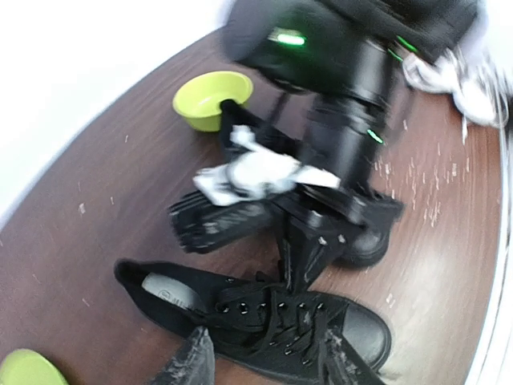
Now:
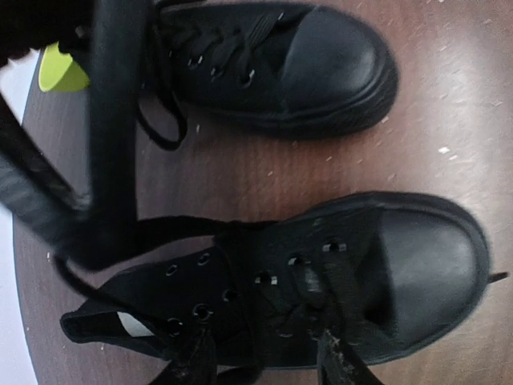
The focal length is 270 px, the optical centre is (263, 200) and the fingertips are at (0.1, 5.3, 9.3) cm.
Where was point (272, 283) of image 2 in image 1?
[286, 310]
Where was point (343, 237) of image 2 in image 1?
[328, 305]
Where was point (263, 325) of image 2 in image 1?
[270, 330]
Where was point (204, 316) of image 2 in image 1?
[243, 311]
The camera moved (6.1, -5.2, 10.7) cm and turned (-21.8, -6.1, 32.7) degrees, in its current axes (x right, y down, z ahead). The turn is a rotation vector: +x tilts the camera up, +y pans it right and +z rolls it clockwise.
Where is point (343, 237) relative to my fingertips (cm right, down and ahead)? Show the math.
Same point in image 1: (328, 305)
Lens distortion: too large to triangulate
Estimated depth ≈ 10.4 cm
Right of the camera = (x − centre x) × depth ÷ focal length = (343 − 263) × 10.4 ÷ 270 = 3.1 cm
Down from the camera = (y − centre y) × depth ÷ focal length = (237 − 200) × 10.4 ÷ 270 = 1.4 cm
From the fingertips = (right, down, depth) − fingertips = (3.1, 1.4, 10.4) − (0.1, 5.3, 9.3) = (3.0, -3.9, 1.1) cm
If I closed now, would that point be between the fingertips? no
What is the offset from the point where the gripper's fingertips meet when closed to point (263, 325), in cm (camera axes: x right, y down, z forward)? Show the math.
Same point in image 1: (270, 330)
Lens distortion: large, but it has little effect on this depth
Corrected for the turn = (270, 330) rotated by (21.8, 6.1, -32.7) degrees = (333, 195)
Shift in y = 195 − 325 = -130 px
Pixels from centre = 195 − 200 = -5 px
Depth = (focal length × move down − pixels from centre × move ahead) ÷ shift = (270 × (-5.2) − (-5) × 10.7) ÷ (-130) = (-1404 − (-53.5)) ÷ (-130) = -1350.5 ÷ (-130) = 10.4 cm
Right of the camera ≈ 0.0 cm
Down from the camera ≈ 5.2 cm
From the fingertips = (right, down, depth) − fingertips = (0.0, 5.2, 10.4) − (0.1, 5.3, 9.3) = (-0.1, -0.1, 1.1) cm
If I closed now, would that point be between the fingertips? maybe
